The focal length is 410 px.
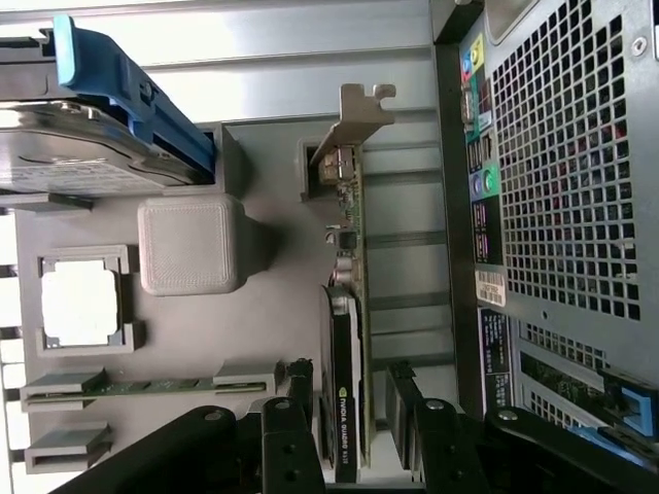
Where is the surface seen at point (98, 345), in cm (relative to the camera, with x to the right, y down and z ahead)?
(-13.7, 5.6, 24.0)

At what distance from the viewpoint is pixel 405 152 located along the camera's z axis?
259mm

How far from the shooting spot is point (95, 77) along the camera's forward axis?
99 millimetres

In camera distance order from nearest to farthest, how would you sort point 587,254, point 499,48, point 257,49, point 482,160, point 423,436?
1. point 423,436
2. point 587,254
3. point 499,48
4. point 482,160
5. point 257,49

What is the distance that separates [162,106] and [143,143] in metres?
0.015

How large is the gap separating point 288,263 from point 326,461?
11.5cm

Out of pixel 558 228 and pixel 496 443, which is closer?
pixel 496 443

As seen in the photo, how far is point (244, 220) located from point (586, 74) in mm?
124

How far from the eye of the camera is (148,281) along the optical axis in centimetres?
11.4

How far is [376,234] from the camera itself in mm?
260

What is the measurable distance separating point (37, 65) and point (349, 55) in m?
0.194

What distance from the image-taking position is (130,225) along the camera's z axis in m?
0.251

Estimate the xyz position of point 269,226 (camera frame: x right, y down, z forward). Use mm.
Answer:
(-37, -16, 256)

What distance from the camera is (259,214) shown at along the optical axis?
0.256 metres

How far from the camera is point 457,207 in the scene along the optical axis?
0.796 feet

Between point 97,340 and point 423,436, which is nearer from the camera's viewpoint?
point 423,436

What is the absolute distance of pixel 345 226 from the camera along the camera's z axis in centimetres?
20.5

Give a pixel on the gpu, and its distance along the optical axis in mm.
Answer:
[346,412], 181 mm
